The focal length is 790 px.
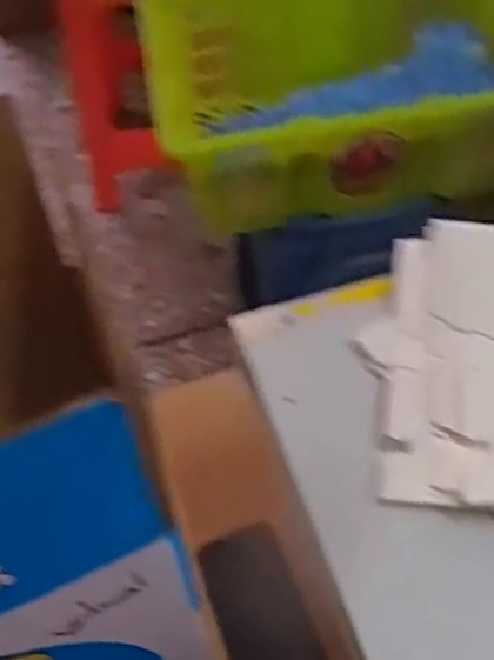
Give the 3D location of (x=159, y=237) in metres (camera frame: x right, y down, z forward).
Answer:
(-0.179, -0.183, 1.681)

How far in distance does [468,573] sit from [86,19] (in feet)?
4.31

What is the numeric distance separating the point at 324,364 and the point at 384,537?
0.449 ft

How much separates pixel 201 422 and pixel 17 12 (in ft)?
5.95

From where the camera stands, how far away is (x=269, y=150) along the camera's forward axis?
3.017 ft

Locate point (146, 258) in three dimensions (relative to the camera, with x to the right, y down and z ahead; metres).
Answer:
(-0.205, -0.139, 1.666)

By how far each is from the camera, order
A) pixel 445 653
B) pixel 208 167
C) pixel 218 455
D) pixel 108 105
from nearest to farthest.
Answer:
1. pixel 445 653
2. pixel 218 455
3. pixel 208 167
4. pixel 108 105

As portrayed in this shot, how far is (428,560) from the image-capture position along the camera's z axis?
1.852 feet

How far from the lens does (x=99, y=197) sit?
174.5 cm

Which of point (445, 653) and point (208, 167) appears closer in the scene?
point (445, 653)

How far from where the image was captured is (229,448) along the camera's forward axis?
78.7 cm

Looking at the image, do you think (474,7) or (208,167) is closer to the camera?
(208,167)

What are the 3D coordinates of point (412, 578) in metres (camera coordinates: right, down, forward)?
(0.124, 0.185, 0.566)

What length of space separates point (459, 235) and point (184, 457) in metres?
0.34

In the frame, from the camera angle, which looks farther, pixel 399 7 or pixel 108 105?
pixel 108 105

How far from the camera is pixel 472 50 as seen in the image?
1.13 metres

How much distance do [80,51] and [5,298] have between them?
118.4 cm

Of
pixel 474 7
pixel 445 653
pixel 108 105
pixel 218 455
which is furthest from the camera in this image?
pixel 108 105

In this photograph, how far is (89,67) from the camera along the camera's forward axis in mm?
1592

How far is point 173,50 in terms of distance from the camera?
1.17 m

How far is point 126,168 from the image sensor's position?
5.522ft

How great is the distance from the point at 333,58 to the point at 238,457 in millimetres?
684

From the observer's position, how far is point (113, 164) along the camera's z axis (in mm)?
1689
